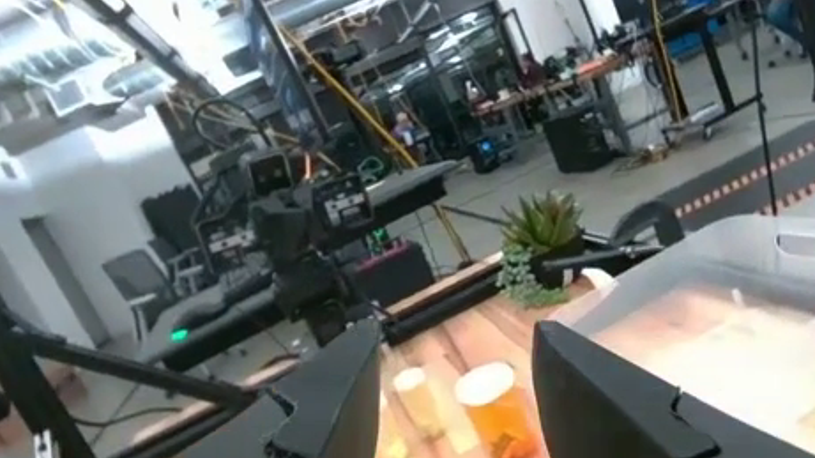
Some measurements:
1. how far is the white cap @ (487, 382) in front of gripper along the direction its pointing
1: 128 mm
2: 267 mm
2
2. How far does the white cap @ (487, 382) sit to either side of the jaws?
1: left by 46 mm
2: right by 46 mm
2
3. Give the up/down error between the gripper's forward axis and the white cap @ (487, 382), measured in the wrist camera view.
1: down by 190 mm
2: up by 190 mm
1
